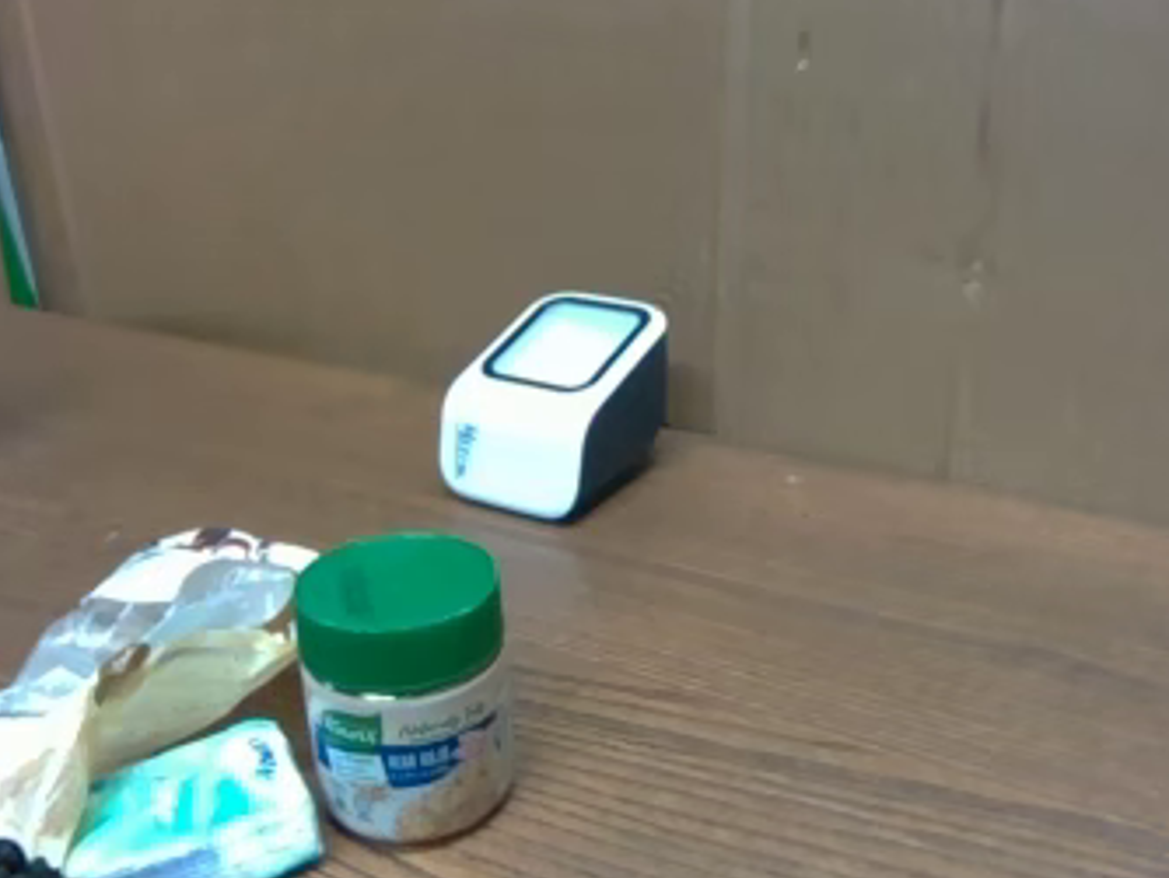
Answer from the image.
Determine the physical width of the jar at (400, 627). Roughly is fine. Best guess: 65 millimetres.
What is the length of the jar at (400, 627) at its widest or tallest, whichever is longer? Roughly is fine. That's around 101 millimetres.
